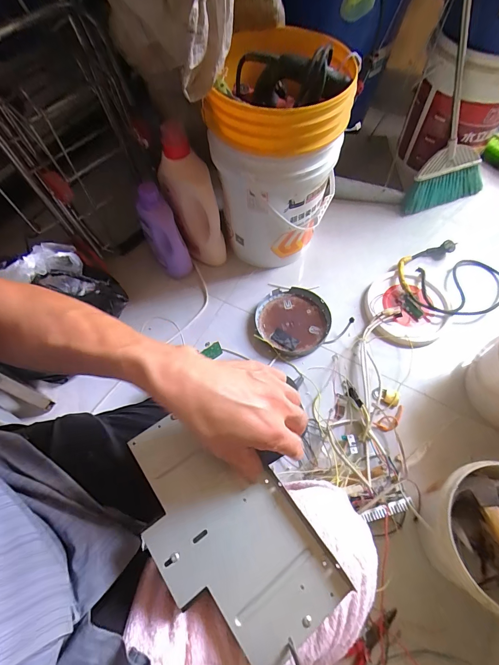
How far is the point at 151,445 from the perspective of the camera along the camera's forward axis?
0.355 metres

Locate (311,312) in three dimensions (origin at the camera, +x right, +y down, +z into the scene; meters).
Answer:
(0.173, -0.056, 0.930)

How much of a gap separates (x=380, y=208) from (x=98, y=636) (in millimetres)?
1169

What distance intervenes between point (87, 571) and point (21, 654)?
10.8 cm

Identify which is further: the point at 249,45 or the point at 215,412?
the point at 249,45

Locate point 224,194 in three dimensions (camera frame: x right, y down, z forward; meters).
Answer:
(-0.064, -0.356, 0.860)

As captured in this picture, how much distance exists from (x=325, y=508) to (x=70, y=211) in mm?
867

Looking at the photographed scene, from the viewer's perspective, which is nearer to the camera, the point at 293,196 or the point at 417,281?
the point at 293,196

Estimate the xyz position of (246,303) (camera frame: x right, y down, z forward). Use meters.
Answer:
(-0.007, -0.083, 0.943)

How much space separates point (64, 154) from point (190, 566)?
86.6 cm

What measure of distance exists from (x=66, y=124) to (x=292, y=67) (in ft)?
1.792

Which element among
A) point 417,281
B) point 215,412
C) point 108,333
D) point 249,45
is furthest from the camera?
point 417,281

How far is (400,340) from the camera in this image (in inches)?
33.60

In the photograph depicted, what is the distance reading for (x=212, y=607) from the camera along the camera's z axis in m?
0.302

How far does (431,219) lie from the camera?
3.611ft

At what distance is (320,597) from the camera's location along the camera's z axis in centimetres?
29.8

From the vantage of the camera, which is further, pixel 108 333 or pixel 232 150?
pixel 232 150

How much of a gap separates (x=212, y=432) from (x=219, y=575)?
0.462ft

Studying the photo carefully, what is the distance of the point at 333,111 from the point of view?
60.4 centimetres

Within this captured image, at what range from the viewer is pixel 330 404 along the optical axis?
31.67 inches

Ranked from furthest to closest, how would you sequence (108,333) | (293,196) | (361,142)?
(361,142), (293,196), (108,333)

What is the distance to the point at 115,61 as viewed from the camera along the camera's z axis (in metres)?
0.762

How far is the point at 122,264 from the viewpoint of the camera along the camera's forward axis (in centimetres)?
98.6
